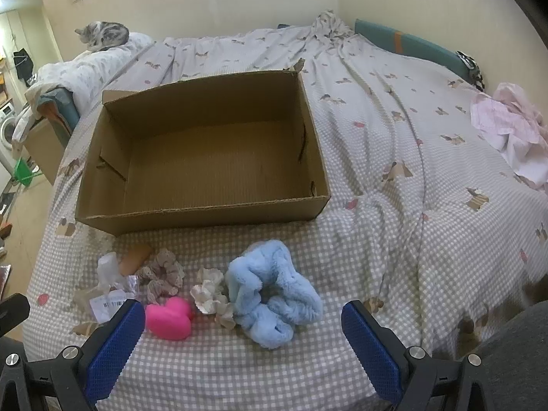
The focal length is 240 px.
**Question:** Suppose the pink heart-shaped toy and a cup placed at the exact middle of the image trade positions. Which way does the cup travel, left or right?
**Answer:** Left

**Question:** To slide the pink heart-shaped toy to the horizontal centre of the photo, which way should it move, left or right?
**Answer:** Right

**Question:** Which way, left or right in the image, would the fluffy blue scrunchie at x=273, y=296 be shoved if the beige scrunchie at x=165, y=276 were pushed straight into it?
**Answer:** Right

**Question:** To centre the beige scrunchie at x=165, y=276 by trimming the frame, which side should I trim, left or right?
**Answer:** Right

